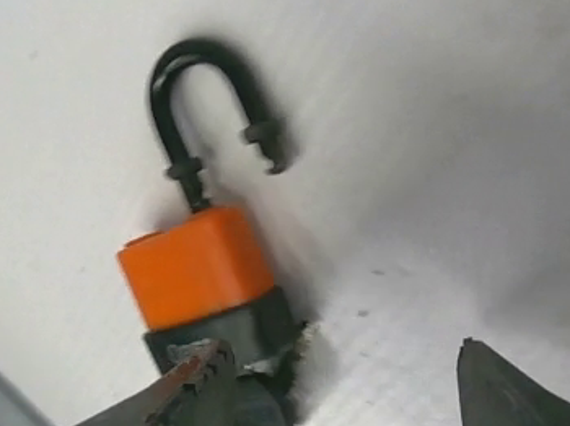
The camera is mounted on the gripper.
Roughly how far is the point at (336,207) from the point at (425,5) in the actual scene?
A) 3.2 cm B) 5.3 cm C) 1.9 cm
B) 5.3 cm

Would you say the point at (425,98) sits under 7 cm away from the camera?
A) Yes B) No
B) No

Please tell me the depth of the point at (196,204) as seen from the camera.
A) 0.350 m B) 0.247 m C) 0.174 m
C) 0.174 m

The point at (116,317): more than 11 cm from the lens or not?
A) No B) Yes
B) Yes

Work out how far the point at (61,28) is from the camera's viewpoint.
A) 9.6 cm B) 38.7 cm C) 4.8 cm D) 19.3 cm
D) 19.3 cm

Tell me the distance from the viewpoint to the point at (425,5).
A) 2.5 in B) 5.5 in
B) 5.5 in

